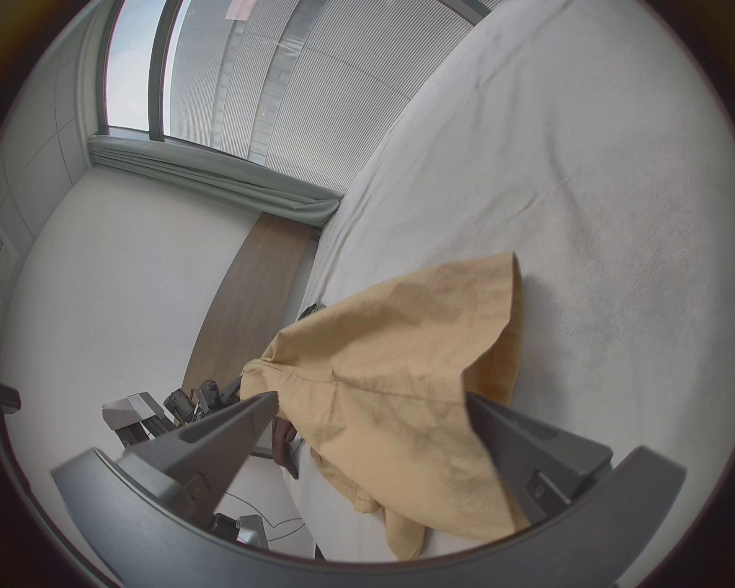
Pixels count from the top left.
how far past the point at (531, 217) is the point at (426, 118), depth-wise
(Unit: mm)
roughly 275 millimetres
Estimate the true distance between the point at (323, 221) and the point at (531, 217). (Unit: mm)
roughly 1318 millimetres
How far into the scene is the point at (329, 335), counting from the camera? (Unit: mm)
roughly 213 millimetres
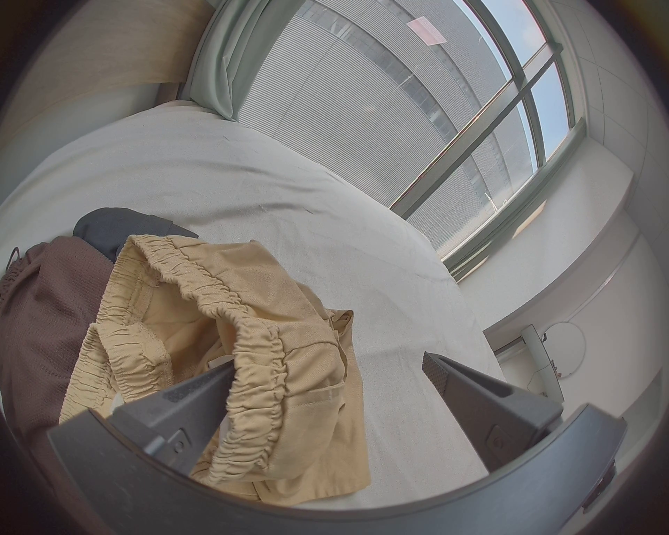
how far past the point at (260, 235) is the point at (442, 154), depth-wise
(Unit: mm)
roughly 799 millimetres
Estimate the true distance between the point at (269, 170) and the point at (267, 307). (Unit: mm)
roughly 516 millimetres
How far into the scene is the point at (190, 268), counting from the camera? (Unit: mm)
roughly 102 millimetres
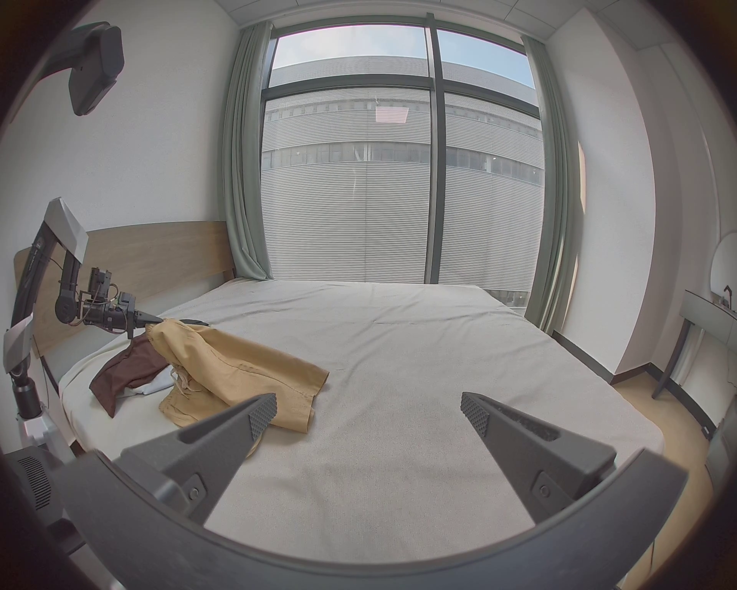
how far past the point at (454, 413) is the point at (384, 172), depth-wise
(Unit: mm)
roughly 1010 millimetres
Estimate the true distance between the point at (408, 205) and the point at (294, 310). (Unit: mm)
roughly 1151 millimetres
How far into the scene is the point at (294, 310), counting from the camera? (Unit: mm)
roughly 923 millimetres
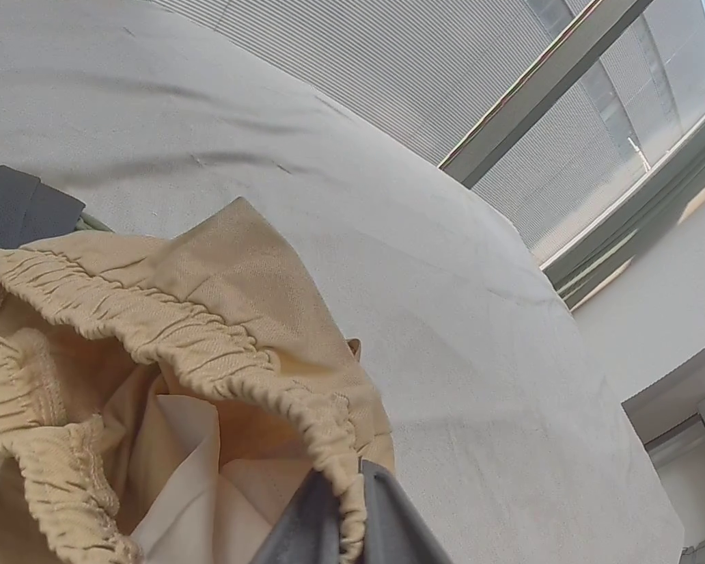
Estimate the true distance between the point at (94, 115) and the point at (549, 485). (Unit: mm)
roughly 721 millimetres
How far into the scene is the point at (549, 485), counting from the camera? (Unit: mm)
roughly 409 millimetres
